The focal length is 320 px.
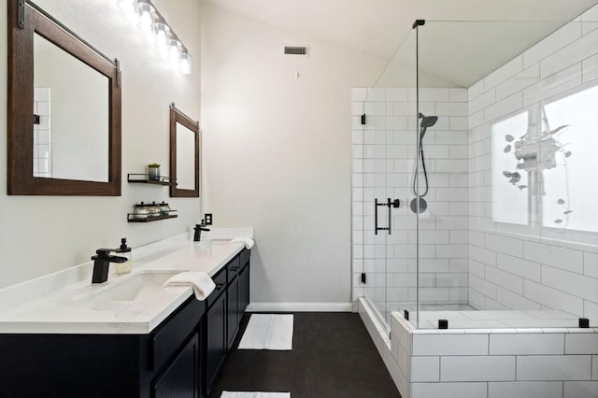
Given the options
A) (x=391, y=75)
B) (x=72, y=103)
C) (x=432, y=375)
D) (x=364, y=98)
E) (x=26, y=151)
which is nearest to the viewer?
(x=26, y=151)

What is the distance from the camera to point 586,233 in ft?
6.40

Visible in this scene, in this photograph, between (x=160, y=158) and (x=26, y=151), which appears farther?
(x=160, y=158)

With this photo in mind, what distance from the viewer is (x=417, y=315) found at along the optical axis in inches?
76.7

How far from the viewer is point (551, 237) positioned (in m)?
2.10

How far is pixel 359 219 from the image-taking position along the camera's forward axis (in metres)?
3.48

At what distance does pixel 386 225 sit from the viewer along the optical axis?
2.81 meters

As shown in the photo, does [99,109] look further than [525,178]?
No

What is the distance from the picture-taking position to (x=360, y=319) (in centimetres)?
329

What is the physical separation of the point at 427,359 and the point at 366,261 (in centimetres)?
164

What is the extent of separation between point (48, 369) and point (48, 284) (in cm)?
45

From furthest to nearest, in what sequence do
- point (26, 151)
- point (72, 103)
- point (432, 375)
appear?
point (432, 375) → point (72, 103) → point (26, 151)

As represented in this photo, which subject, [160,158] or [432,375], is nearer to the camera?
[432,375]

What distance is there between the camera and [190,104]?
315 centimetres

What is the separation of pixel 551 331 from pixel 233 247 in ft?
7.04

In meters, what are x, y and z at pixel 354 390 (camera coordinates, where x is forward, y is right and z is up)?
(2.08, 0.36, -1.24)

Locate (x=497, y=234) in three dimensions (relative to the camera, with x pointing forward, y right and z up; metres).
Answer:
(2.45, 1.51, -0.27)

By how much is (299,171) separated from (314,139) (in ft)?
1.25

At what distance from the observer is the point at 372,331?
2.82m

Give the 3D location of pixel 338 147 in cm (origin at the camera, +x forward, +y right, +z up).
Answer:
(350, 43, 56)

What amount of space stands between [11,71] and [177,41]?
161cm

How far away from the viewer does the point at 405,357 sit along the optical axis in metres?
1.93

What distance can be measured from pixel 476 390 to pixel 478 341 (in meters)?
0.28
